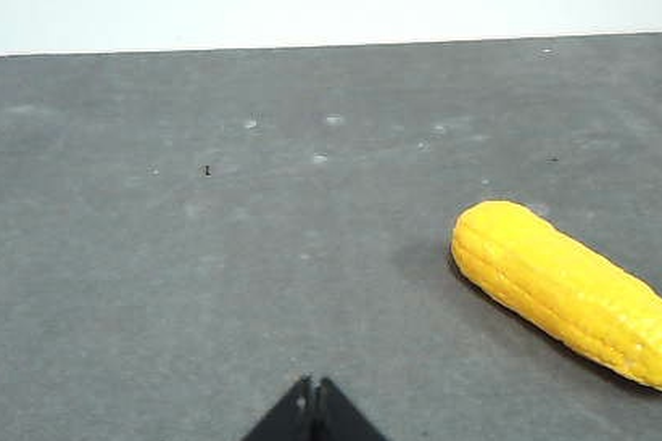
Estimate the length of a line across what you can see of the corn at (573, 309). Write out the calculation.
Real size ≈ 4.3 cm
Endpoints: (555, 338), (606, 258)
Apparent size = √((606 - 555)² + (338 - 258)²) = 95 px
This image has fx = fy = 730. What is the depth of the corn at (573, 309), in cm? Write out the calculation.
Depth = focal length · real size / apparent size = 730 · 4.3 / 95 = 33.0 cm
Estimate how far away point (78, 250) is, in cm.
40.8
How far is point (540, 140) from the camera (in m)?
0.527
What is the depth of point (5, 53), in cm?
72.3
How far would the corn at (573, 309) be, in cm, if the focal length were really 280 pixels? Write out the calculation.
Depth = focal length · real size / apparent size = 280 · 4.3 / 95 = 12.7 cm
